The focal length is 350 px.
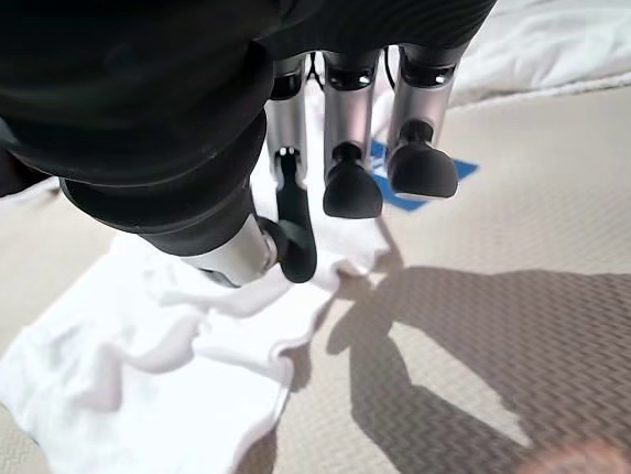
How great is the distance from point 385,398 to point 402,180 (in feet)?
0.219

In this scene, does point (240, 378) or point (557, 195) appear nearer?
point (240, 378)

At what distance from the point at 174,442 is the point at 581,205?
0.183 m

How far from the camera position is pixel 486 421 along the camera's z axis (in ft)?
0.302

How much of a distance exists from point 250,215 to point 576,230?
5.17 inches

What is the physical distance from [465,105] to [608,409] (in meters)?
0.244

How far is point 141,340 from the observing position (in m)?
0.149

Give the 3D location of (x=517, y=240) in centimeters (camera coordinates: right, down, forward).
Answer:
(8.0, 0.2, 14.6)

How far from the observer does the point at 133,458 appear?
10.8 cm

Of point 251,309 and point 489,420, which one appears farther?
point 251,309

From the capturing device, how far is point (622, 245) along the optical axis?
130 millimetres

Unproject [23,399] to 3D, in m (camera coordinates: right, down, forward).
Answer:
(-0.126, 0.070, 0.138)

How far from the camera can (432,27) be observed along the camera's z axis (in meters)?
0.089

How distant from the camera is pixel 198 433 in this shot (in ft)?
0.359

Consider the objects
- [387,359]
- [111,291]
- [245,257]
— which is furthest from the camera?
[111,291]

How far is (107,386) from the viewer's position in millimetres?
133

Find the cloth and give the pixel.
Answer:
(150,380)

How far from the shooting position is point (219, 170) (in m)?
0.061
